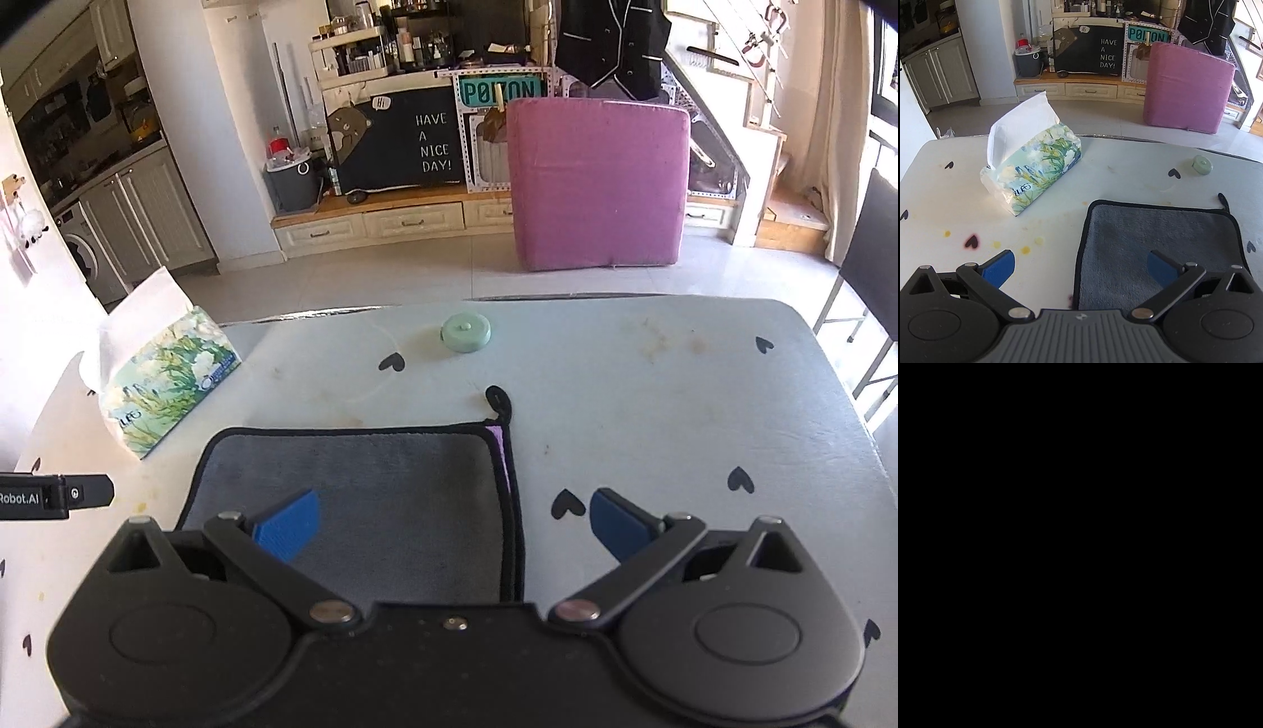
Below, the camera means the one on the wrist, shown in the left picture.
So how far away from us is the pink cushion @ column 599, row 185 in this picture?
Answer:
I'd estimate 143.1 cm.
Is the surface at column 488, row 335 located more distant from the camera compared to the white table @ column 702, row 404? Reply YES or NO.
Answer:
YES
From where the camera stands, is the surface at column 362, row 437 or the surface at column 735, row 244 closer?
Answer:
Looks like the surface at column 362, row 437.
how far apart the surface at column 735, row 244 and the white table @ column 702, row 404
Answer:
About 206.5 cm apart.
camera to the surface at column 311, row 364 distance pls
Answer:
43.4 cm, roughly.
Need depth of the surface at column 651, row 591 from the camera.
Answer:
Maybe 6.0 cm.
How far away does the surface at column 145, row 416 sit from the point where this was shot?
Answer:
It's roughly 34.8 cm from the lens.
